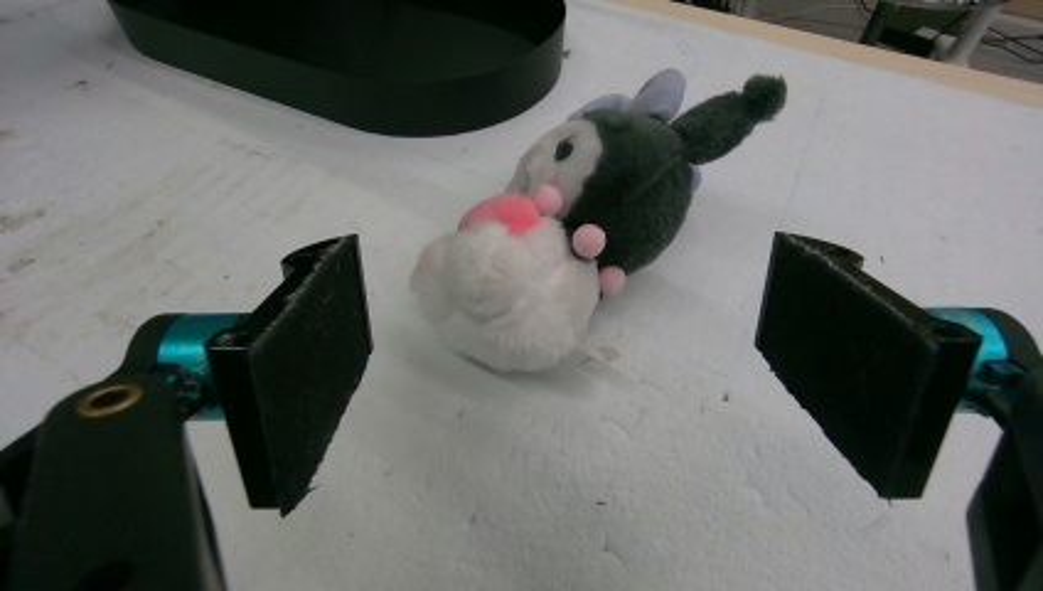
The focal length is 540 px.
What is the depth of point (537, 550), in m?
0.15
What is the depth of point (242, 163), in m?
0.25
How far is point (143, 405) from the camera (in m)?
0.06
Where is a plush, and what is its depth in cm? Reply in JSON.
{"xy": [544, 249], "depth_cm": 15.5}
